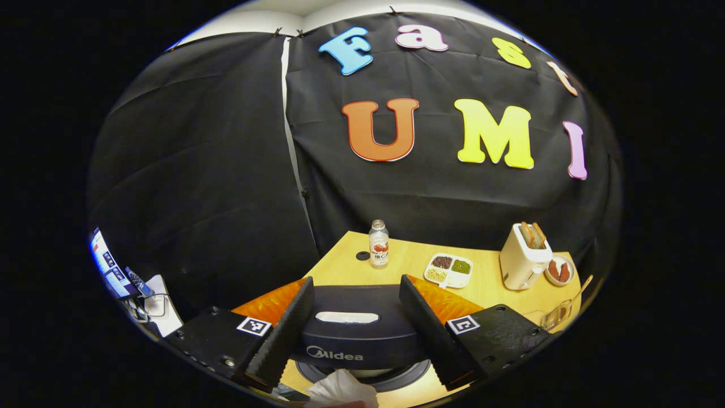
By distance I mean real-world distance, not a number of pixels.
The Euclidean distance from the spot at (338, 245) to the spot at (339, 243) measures 0.7 in.
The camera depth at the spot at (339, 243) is 26.7 in.
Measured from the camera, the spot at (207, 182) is 20.1 in away.
